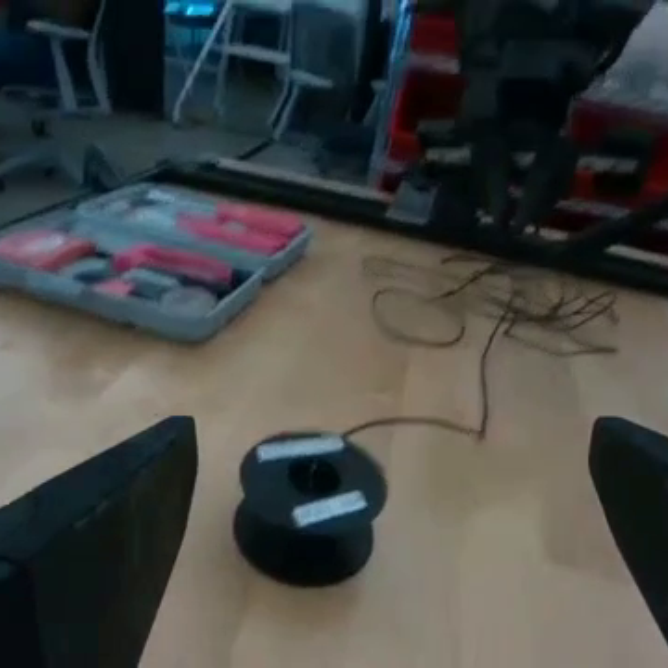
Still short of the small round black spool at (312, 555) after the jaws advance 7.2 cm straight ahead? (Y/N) Y
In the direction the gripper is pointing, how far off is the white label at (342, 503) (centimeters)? The along-axis distance from the fingertips to the white label at (342, 503) works out to 12.6 cm.
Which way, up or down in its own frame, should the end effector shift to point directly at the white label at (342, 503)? In the gripper frame, the vertical direction toward the white label at (342, 503) is down.
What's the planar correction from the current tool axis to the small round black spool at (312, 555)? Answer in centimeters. To line the gripper up with the small round black spool at (312, 555) in its own frame, it should move 2.2 cm to the left and 11.8 cm down.
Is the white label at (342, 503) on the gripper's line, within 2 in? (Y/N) N
